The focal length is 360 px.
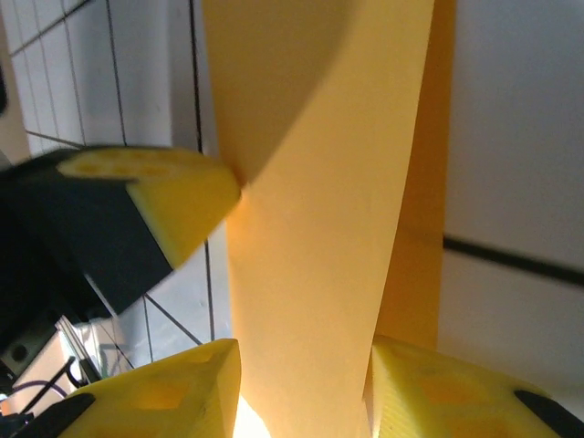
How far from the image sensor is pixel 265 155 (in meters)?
0.13

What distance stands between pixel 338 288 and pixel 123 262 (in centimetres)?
7.6

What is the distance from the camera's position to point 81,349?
54.3 centimetres

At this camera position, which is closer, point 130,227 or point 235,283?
point 130,227

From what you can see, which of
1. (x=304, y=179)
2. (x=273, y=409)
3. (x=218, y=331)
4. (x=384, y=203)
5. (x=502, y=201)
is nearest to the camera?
(x=502, y=201)

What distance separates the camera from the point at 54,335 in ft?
0.47

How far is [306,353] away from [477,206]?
0.09 meters

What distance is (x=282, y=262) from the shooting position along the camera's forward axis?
0.446 ft

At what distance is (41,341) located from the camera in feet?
0.44

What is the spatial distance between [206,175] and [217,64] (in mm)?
48

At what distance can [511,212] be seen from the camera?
7.6 centimetres

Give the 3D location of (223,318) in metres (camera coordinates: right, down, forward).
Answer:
(-0.035, 0.049, 0.184)

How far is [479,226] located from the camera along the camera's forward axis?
8.2cm

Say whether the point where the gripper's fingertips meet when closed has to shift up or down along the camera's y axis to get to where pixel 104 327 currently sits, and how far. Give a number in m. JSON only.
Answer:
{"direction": "down", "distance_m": 0.081}

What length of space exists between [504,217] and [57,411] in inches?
3.69

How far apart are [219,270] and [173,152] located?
0.198 ft

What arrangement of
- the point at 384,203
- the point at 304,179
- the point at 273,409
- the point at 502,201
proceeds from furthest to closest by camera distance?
the point at 273,409
the point at 304,179
the point at 384,203
the point at 502,201

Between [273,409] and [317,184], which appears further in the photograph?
[273,409]

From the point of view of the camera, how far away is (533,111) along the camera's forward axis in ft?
0.23

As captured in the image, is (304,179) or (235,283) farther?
(235,283)

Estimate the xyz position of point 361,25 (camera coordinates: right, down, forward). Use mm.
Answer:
(18, -51, 93)

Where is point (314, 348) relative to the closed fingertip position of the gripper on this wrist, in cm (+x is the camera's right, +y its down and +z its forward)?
(0.6, 1.2, 3.9)

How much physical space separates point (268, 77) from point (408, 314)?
8.8 cm

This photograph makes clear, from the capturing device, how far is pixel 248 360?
0.559 ft

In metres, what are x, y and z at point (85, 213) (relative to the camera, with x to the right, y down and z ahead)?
(-0.068, -0.003, 0.118)

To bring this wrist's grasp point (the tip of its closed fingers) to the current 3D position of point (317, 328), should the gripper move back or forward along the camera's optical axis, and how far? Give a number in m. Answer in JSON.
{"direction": "forward", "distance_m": 0.036}

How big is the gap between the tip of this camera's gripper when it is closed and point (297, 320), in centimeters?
4.3
